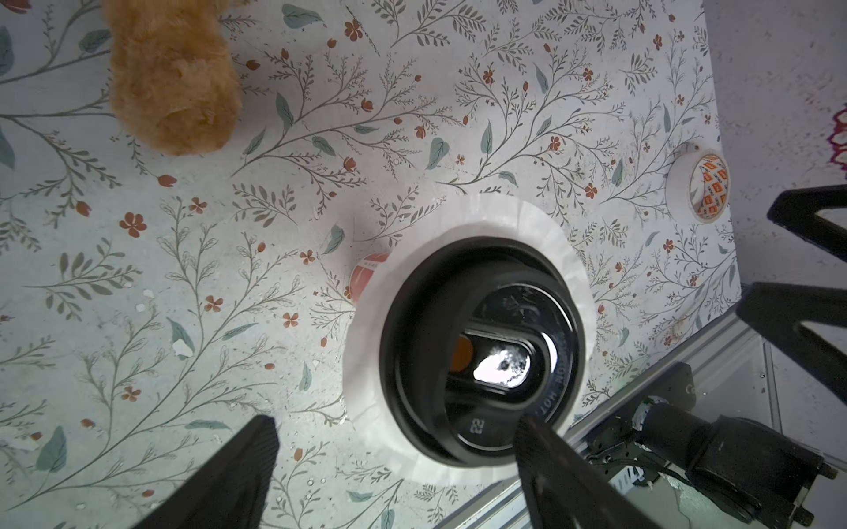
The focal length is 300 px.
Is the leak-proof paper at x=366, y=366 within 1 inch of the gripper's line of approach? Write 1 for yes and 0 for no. 1
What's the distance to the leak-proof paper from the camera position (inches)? 4.5 inches.
